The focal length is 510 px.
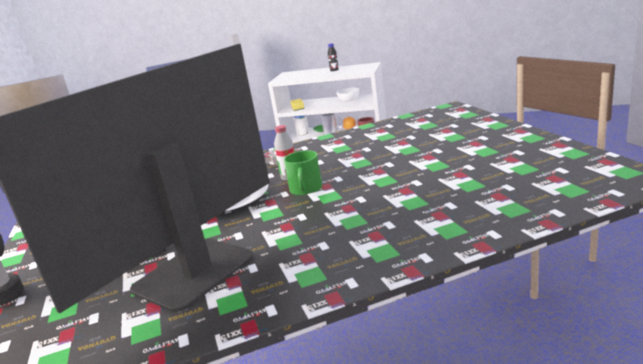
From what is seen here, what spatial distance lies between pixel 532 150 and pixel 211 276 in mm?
913

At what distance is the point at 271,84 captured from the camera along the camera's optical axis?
2568 millimetres

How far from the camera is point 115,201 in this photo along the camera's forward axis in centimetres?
89.0

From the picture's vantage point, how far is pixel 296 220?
120.9cm

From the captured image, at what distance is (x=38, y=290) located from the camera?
1090 mm

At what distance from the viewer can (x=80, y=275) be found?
85.5 cm

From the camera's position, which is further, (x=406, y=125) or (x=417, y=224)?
(x=406, y=125)

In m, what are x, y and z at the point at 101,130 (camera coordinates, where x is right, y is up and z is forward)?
(-0.371, 0.086, 0.852)

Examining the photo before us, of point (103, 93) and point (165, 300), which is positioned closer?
point (103, 93)

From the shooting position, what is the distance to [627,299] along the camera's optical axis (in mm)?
1944

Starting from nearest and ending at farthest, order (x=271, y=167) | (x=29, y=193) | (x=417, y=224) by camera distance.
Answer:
1. (x=29, y=193)
2. (x=417, y=224)
3. (x=271, y=167)

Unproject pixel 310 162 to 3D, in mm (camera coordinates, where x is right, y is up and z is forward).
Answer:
(-28, 50, 1309)

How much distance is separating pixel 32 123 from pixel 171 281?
0.41 meters

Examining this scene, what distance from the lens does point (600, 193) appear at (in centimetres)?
110.7

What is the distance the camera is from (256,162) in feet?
3.82

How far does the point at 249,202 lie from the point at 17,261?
1.902ft

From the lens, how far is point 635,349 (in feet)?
5.62

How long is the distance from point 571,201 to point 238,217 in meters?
0.77

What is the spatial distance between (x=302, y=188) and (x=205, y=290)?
409 millimetres

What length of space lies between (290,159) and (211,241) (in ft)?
1.10

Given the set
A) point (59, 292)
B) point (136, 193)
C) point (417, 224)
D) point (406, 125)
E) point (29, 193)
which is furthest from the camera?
point (406, 125)

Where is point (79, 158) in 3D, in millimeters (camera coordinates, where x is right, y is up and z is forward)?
(-395, 38, 829)

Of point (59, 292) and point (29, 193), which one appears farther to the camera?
point (59, 292)
